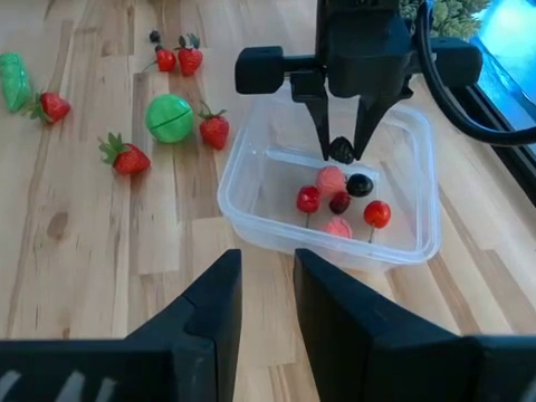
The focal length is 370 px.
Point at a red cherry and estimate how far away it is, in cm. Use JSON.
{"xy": [376, 213], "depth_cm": 33.7}
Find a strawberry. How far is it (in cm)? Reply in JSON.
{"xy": [127, 160], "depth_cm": 35.3}
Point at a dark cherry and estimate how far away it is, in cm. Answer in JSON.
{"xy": [359, 185], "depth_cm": 35.3}
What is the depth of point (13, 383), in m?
0.036
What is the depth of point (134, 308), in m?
0.292
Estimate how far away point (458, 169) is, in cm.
39.2
